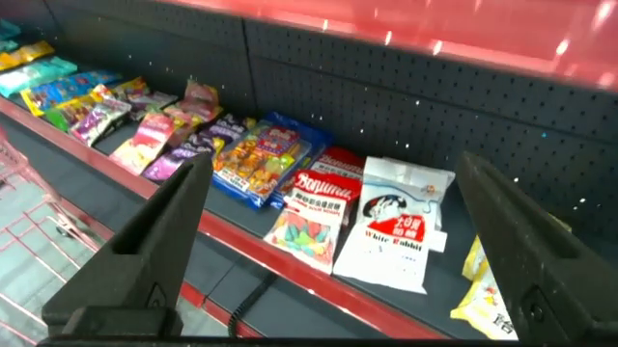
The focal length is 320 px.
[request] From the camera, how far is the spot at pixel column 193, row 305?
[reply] approximately 96.7 centimeters
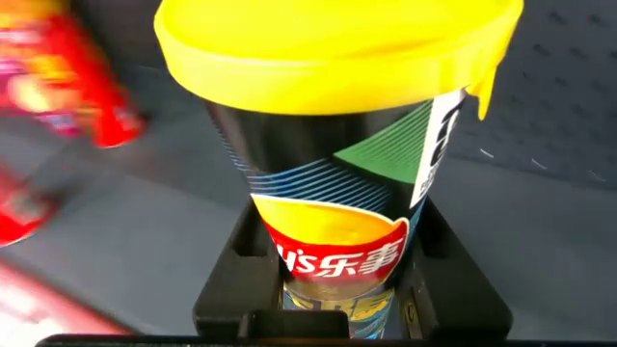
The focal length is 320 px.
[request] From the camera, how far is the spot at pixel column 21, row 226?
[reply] approximately 32.8 centimeters
